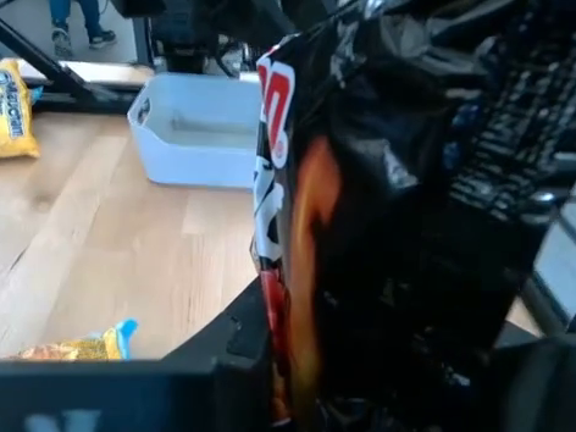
How far does the camera sit from the spot at (x=112, y=118)?
A: 58 cm
B: 30 cm
A: 58 cm
Estimate how far from the lens the spot at (x=110, y=342) is.
A: 58 cm
B: 28 cm
C: 40 cm
B: 28 cm
Check if the spot at (x=570, y=278) is closer to camera than the spot at (x=83, y=105).
A: Yes
B: No
B: No
